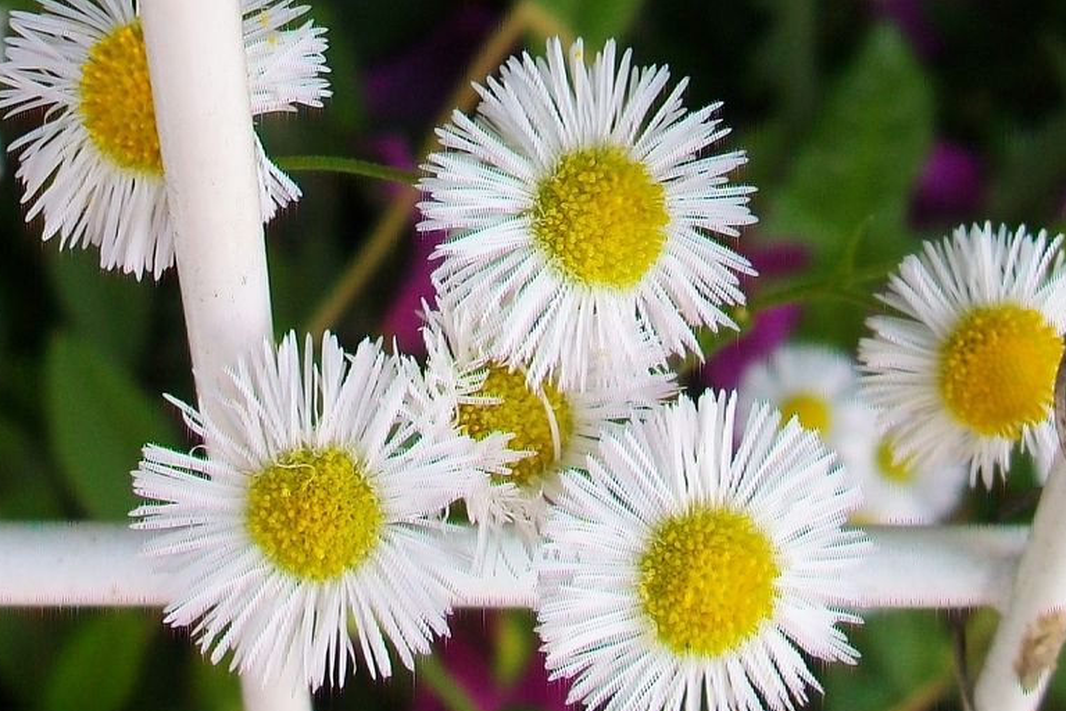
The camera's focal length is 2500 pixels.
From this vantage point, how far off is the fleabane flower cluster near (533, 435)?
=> Roughly 0.15m.
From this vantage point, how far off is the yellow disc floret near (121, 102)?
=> Roughly 0.14m.
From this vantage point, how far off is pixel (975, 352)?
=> Roughly 0.16m.
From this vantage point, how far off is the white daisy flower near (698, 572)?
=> Roughly 0.14m.
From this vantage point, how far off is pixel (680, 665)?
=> Roughly 0.15m.
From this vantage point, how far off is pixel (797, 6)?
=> Roughly 0.29m.
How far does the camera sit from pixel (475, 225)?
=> Roughly 0.14m.
